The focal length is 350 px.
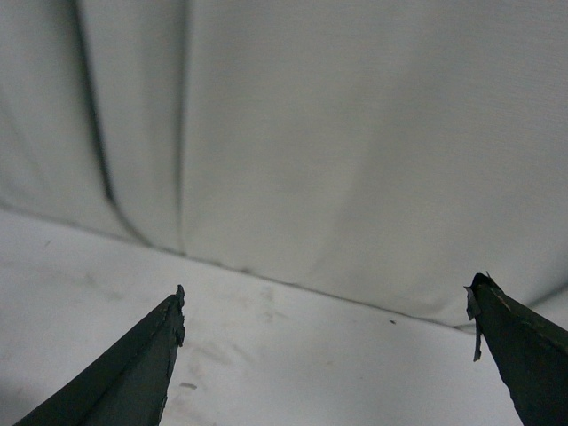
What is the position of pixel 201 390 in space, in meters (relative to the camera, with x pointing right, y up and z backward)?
(-0.075, -0.156, -0.316)

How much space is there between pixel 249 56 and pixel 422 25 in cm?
9.2

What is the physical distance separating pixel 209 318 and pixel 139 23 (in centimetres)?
27.4

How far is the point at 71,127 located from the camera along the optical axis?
25.6 cm

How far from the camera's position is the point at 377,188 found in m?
0.254

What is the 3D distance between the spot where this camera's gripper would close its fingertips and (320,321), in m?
0.304

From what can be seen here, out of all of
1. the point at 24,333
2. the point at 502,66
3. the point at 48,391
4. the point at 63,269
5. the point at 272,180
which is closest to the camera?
the point at 502,66

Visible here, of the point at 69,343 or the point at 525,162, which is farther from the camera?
the point at 69,343

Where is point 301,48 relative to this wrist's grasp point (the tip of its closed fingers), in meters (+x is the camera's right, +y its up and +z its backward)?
(0.001, 0.115, -0.092)

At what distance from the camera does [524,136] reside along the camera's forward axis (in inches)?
8.01

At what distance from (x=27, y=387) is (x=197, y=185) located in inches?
8.82

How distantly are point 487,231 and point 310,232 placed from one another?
138 mm

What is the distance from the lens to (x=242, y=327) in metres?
0.366

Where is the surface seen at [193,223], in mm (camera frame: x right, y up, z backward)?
(-87, -6, -335)

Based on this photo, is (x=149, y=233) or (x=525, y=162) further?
(x=149, y=233)

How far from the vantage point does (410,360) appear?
375 millimetres

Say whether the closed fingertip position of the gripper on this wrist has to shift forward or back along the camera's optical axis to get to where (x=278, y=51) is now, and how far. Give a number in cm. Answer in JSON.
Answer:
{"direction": "forward", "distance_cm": 9.4}

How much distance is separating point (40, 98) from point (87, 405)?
0.820ft

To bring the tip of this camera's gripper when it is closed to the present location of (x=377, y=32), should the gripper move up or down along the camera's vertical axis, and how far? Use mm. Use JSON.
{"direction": "up", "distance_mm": 117}

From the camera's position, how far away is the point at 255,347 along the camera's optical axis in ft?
1.162

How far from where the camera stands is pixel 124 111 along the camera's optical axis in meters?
0.242

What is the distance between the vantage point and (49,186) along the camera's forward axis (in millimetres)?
335

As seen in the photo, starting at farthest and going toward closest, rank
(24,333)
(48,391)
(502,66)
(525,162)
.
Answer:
(24,333), (48,391), (525,162), (502,66)

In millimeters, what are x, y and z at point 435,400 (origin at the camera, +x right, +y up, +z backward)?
(151, -183, -350)

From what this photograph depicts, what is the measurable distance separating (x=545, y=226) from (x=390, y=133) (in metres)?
0.138

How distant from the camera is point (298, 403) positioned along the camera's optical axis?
0.324 m

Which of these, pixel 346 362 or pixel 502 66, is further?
pixel 346 362
